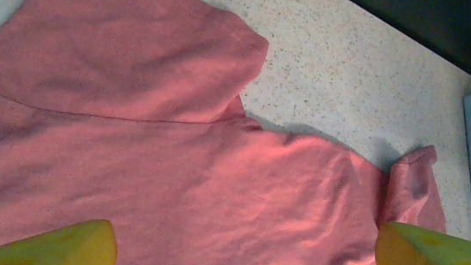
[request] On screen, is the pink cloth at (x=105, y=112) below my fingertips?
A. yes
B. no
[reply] B. no
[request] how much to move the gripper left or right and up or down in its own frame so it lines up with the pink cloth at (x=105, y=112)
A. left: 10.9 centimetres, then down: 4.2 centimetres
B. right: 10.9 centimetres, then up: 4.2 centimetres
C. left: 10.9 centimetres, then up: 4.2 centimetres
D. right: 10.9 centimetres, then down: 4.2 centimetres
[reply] A. left: 10.9 centimetres, then down: 4.2 centimetres
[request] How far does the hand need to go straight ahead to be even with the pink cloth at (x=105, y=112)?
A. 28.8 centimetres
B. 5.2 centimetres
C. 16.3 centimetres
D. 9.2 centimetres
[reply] C. 16.3 centimetres
